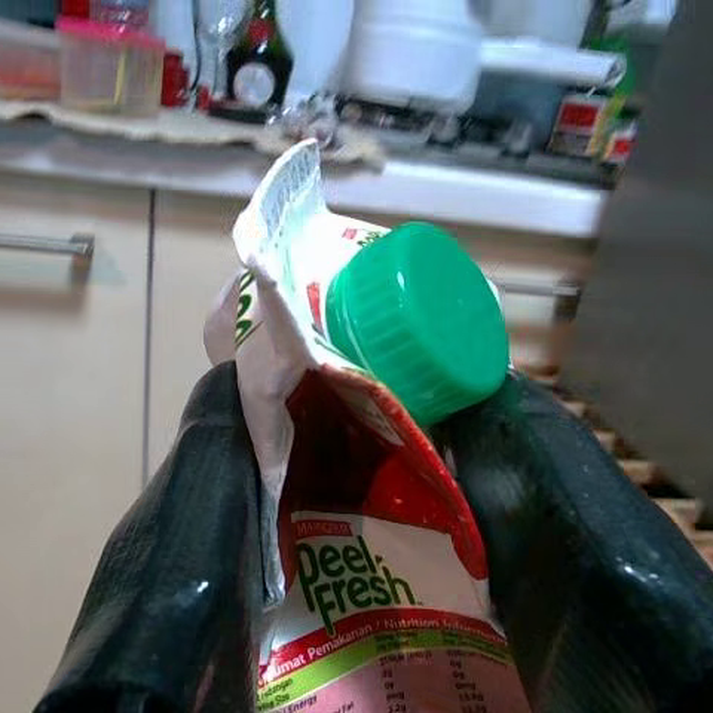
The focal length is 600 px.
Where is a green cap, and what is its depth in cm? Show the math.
Pixel: (412, 311)
Endpoints: (356, 255), (493, 391)
Size in the image = √((493 − 356)² + (391 − 255)²) = 193 px
Real size ≈ 2.4 cm
Depth = focal length × real size / size in the image = 600 × 2.4 / 193 = 7.5 cm
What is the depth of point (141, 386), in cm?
54.6
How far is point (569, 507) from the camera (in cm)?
6.1
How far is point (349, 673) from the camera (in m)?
0.086
